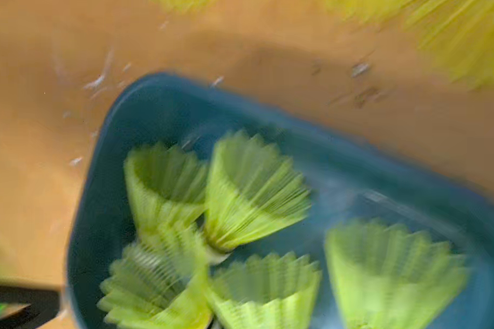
How wide is the neon yellow-green shuttlecock at <258, 195> where the fingers would close on it?
(1) 3 centimetres
(2) 11 centimetres
(3) 5 centimetres
3
Distance of the neon yellow-green shuttlecock at <258, 195> from the lens?
(1) 20 centimetres
(2) 9 centimetres
(3) 4 centimetres
1
